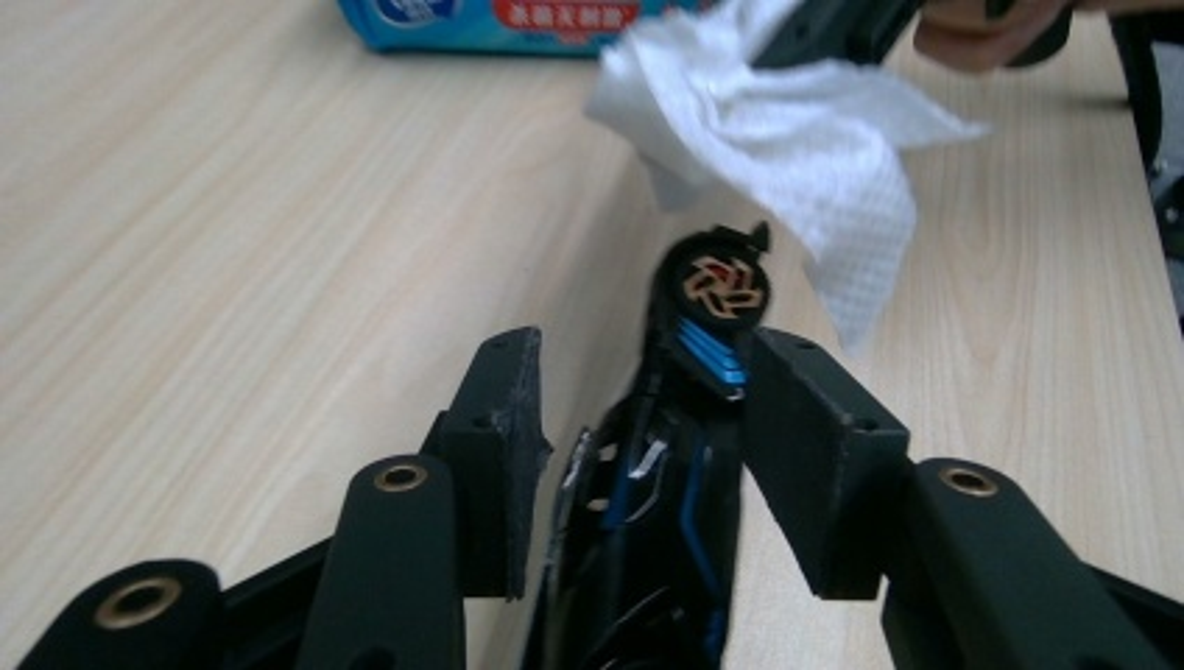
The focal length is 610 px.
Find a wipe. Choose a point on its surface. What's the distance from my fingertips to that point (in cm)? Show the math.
Where the fingertips would meet: at (643, 375), depth ≈ 11.4 cm
Wipe: at (794, 132), depth ≈ 10.6 cm
Ahead = object depth - fingertip depth = 10.6 - 11.4 = -0.8 cm
Right of the fingertips ≈ 2.6 cm
Down from the fingertips ≈ -4.3 cm
Straight-line distance = √(ahead² + right² + down²) = √((-0.8)² + 2.6² + (-4.3)²) = 5.1 cm
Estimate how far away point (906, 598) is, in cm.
6.8
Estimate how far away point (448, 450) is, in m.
0.071
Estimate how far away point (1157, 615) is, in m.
0.058
